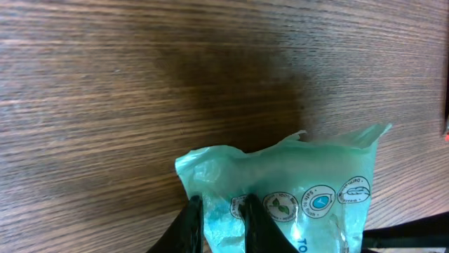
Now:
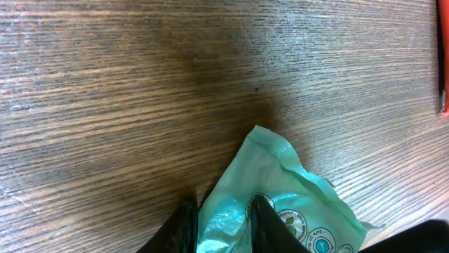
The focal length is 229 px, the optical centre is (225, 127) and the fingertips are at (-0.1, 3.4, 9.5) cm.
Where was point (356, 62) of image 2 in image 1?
[380, 88]
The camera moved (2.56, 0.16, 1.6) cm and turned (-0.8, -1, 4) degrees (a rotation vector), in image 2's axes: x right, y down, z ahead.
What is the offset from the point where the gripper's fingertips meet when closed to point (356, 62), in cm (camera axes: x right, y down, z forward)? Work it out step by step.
In image 1: (380, 88)
Lens distortion: small
With the camera's turn undone = (380, 88) rotated by (0.8, 1, -4) degrees = (383, 73)
Shift in x = 383 - 356 = 27 px
Pixels from centre = 383 - 225 = 158 px
Depth = (focal length * move right - pixels from centre * move ahead) / shift = (229 * 2.56 - 158 * 1.6) / 27 = (586.24 - 252.8) / 27 = 333.44 / 27 = 12.3 cm
Right of the camera = (x - centre x) * depth / focal length = (356 - 225) * 12.3 / 229 = 7.0 cm
Down from the camera = (y - centre y) * depth / focal length = (62 - 127) * 12.3 / 229 = -3.5 cm
Offset = (right, down, depth) - fingertips = (7.0, -3.5, 12.3) - (-0.1, 3.4, 9.5) = (7.1, -6.9, 2.8) cm
Between the fingers? no
